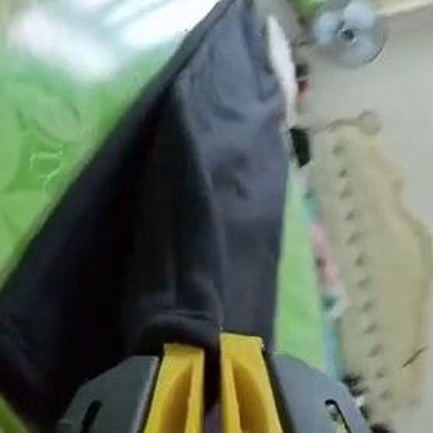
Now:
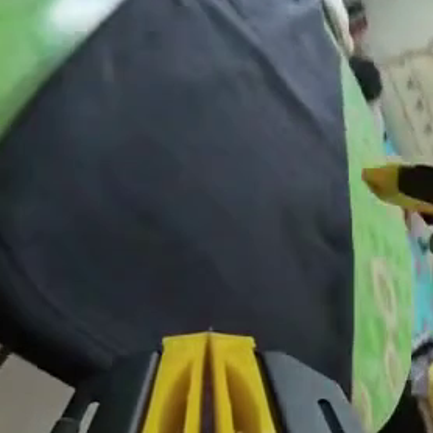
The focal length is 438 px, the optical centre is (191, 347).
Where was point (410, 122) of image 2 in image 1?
[330, 187]
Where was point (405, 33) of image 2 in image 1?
[340, 102]
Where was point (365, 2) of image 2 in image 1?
[309, 67]
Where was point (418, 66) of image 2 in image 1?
[345, 134]
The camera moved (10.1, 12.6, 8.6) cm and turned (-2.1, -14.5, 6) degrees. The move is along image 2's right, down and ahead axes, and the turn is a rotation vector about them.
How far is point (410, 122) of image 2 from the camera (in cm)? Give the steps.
In image 1: (330, 187)
Lens distortion: too large to triangulate
Depth by eye: about 270.2 cm
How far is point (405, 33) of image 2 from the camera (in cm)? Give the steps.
In image 1: (340, 102)
Lens distortion: too large to triangulate
Depth by eye: about 251.8 cm
